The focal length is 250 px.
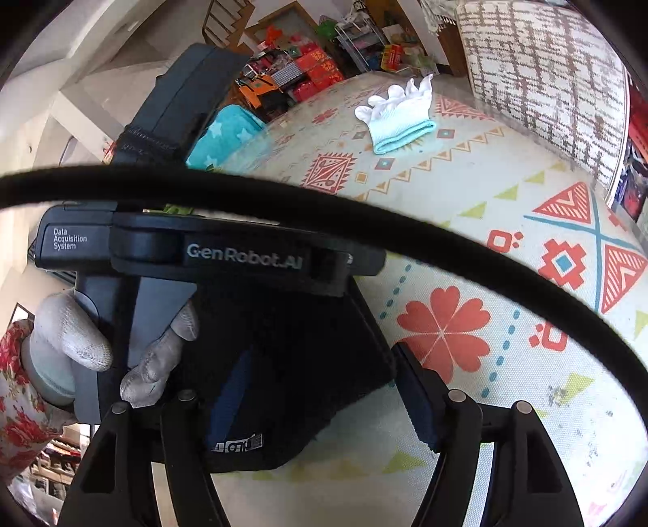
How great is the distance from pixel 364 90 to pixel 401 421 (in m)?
0.501

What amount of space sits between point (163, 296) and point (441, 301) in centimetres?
14.4

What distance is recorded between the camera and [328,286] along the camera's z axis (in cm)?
7.6

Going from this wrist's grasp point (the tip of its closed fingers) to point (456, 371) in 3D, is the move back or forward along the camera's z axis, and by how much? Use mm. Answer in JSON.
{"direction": "back", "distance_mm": 26}

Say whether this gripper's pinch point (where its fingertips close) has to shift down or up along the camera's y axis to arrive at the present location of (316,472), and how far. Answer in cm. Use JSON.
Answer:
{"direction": "down", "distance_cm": 7.5}

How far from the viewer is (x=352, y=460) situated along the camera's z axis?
0.106m

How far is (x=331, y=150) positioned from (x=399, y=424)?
11.83 inches

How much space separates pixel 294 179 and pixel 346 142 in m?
0.083

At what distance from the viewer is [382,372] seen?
0.103 m

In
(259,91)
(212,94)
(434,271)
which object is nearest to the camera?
(212,94)

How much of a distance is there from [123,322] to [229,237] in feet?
0.262

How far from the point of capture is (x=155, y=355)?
0.103 meters

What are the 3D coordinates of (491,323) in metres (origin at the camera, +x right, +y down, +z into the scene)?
(0.087, 0.023, 0.104)

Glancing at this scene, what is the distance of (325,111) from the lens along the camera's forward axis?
1.319 ft

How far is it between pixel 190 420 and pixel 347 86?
0.615 metres

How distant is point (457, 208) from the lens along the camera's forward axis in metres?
0.148

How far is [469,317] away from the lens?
0.112 m

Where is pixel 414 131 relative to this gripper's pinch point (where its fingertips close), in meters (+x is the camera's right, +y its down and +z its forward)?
(0.092, -0.182, 0.074)

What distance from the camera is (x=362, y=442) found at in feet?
0.359

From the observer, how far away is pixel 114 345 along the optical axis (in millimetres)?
89

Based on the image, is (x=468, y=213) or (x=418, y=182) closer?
(x=468, y=213)

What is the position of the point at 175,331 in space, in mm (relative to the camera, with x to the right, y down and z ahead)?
(-74, 27, 111)

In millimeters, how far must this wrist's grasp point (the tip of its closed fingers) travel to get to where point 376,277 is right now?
59

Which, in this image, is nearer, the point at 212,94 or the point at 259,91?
the point at 212,94

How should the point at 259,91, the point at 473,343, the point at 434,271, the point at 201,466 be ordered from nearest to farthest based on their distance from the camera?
the point at 201,466 < the point at 473,343 < the point at 434,271 < the point at 259,91

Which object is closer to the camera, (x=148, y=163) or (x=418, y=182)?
(x=148, y=163)

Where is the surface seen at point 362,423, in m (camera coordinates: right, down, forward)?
(0.023, 0.077, 0.116)
